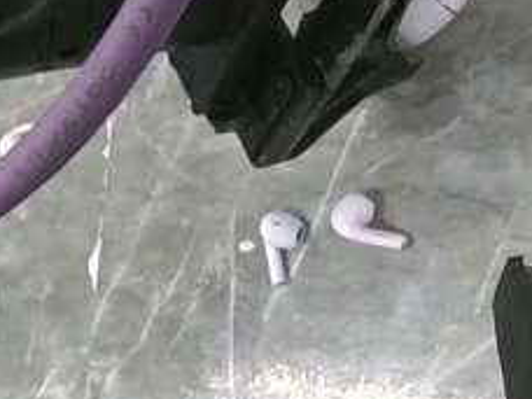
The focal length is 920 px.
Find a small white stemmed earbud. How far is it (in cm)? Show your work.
Pixel: (353, 218)
Edges: (339, 201), (385, 248)
Apparent size = √((385 − 339)² + (248 − 201)²) = 66 px
True size ≈ 2.6 cm
Depth = focal length × true size / apparent size = 920 × 2.6 / 66 = 36.2 cm
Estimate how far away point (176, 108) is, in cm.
42.8
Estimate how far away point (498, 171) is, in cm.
34.8
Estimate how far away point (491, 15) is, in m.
0.35
